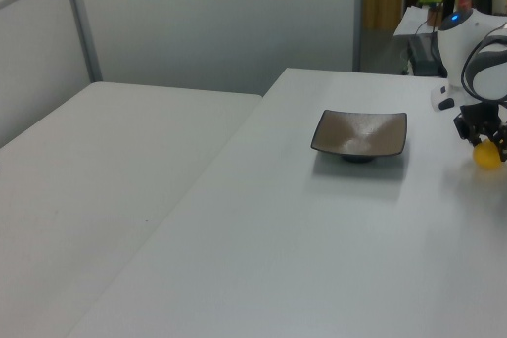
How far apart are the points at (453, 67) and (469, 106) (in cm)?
10.9
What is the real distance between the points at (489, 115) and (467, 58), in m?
0.15
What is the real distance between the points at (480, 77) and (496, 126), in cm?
22.8
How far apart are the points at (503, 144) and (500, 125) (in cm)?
5.1
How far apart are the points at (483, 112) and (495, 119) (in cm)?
4.0
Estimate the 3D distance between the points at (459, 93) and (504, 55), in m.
0.18
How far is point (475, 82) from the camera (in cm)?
108.1
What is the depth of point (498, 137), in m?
1.29
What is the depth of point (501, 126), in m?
1.26
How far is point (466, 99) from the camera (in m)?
1.22
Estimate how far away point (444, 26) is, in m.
1.14
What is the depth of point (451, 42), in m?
1.14
